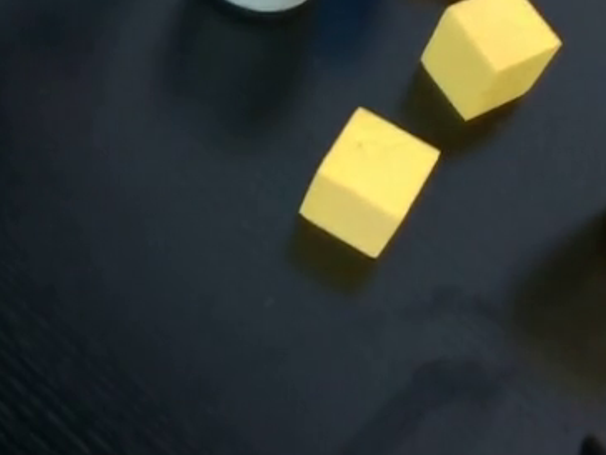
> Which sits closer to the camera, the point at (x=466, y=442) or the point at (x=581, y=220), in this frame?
It's the point at (x=466, y=442).
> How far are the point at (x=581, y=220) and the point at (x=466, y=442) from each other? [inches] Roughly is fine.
Roughly 4 inches.
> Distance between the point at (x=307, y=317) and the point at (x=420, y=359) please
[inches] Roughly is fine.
About 2 inches, straight-line.
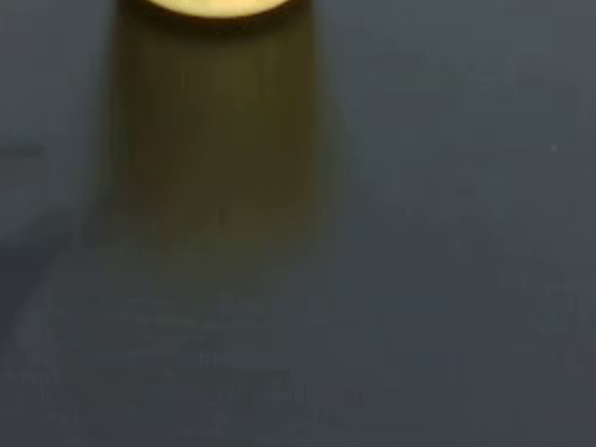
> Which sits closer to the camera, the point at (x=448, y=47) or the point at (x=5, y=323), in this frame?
It's the point at (x=5, y=323).
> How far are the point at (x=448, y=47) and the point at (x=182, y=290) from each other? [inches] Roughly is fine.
Roughly 4 inches.
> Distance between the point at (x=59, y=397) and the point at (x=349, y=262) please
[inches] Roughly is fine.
About 3 inches, straight-line.
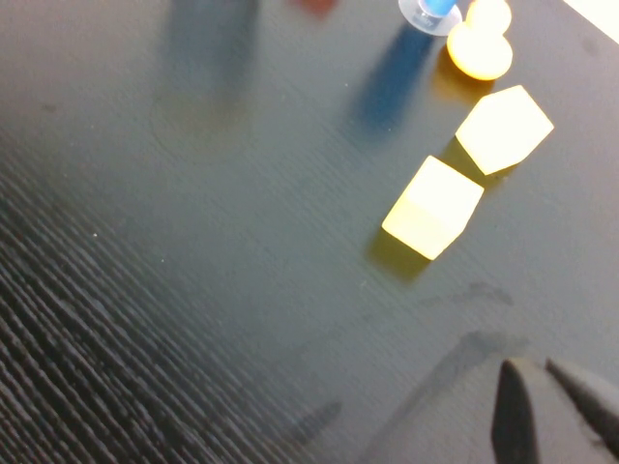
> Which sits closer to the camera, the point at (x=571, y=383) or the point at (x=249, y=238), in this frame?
It's the point at (x=571, y=383).
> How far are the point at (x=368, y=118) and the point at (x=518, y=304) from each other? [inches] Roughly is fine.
Roughly 6 inches.
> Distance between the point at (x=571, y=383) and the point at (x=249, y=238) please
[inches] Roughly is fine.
About 9 inches, straight-line.
